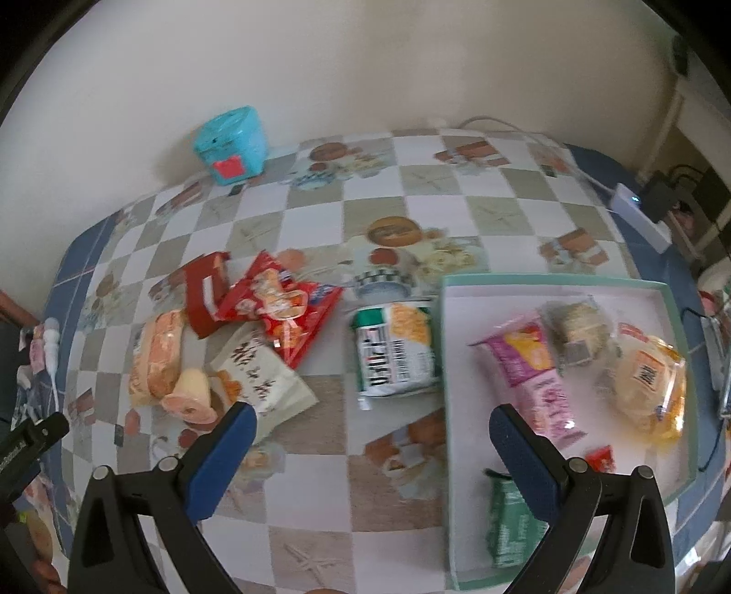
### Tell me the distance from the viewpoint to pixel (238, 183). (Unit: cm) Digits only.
32.8

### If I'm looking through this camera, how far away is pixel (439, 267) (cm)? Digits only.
24.3

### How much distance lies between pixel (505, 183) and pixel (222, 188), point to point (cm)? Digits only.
38.1

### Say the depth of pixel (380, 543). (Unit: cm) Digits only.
15.8

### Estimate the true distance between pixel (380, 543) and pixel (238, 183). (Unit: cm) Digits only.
43.7

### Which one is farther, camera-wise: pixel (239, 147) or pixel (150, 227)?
pixel (150, 227)

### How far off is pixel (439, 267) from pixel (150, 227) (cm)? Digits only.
42.3

